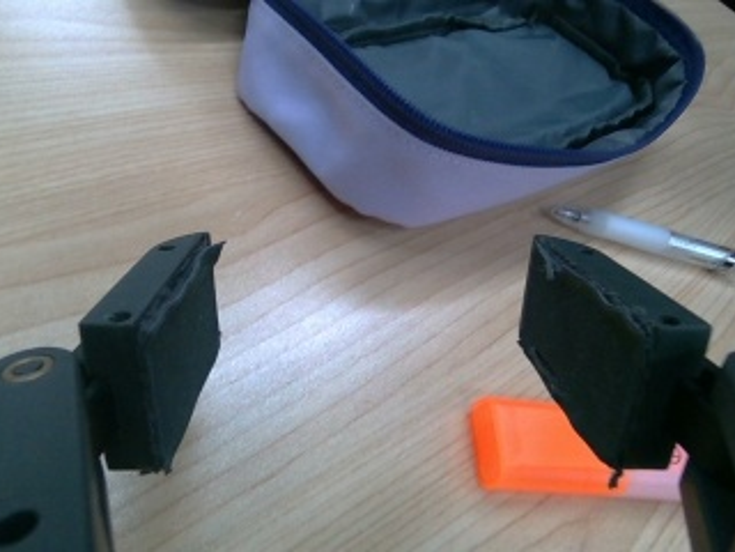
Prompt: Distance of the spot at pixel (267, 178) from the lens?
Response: 17.1cm.

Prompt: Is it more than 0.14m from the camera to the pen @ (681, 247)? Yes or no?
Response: Yes.

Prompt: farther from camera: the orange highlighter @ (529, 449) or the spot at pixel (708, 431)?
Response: The orange highlighter @ (529, 449).

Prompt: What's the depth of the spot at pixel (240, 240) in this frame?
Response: 15.3cm.

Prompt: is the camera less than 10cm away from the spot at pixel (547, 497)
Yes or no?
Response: No.

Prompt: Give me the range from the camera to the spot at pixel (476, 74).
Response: 24.2cm.

